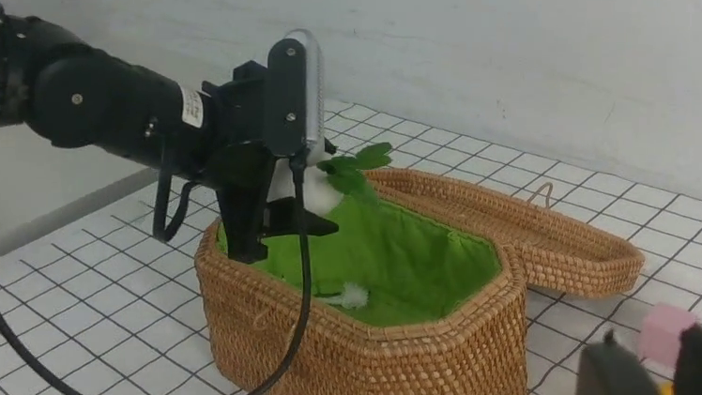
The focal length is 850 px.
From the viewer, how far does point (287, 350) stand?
0.629 m

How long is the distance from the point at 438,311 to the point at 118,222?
47.1cm

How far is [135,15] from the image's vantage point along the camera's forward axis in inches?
60.94

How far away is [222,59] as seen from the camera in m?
1.424

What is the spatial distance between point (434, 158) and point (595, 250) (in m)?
0.314

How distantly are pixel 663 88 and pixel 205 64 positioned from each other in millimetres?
817

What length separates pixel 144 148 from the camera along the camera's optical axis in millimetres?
514

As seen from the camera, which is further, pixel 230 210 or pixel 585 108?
pixel 585 108

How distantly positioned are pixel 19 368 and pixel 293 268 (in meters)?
0.284

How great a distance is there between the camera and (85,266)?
0.943 meters

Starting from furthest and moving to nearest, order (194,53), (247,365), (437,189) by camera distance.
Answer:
(194,53) > (437,189) > (247,365)

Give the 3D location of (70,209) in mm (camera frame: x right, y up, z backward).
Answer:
(-361, -16, -1087)

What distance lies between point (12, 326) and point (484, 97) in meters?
0.626

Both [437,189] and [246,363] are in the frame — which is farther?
[437,189]

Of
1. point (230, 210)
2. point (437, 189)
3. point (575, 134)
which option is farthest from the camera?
point (575, 134)

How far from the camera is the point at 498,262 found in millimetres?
648

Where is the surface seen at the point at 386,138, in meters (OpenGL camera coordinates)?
(0.048, 0.081, -1.162)

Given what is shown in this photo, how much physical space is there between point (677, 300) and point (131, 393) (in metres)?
0.498

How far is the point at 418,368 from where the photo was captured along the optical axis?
0.574m

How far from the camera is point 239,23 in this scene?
1.347m

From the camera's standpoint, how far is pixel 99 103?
1.583 feet

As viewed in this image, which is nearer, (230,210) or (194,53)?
(230,210)

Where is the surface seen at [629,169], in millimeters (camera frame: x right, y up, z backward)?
(321, 33, -999)
